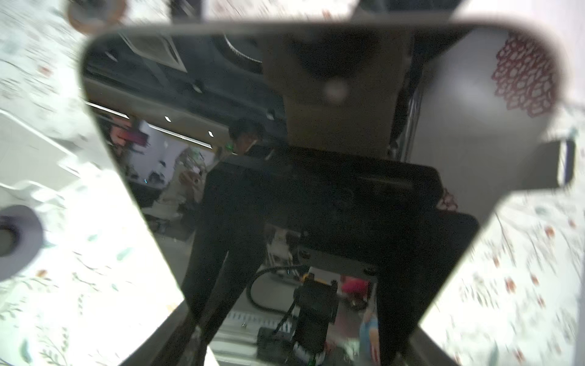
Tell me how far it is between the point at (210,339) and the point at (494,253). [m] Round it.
0.39 m.
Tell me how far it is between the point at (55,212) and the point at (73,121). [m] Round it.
0.12 m.
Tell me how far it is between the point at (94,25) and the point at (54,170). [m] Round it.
0.24 m.
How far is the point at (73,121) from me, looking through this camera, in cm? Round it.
29 cm.
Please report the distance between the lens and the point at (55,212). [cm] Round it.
27 cm.
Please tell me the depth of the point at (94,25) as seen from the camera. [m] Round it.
0.32 m.
